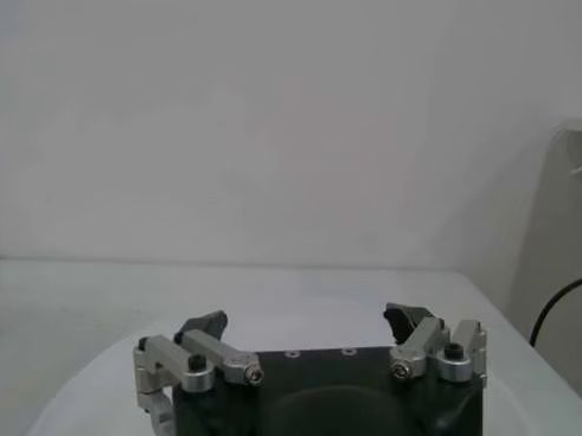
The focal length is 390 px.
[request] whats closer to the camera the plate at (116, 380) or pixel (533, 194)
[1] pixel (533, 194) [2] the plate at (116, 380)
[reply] 2
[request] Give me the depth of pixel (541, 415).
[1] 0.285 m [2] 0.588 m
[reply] 1
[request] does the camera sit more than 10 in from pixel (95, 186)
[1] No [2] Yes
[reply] 2
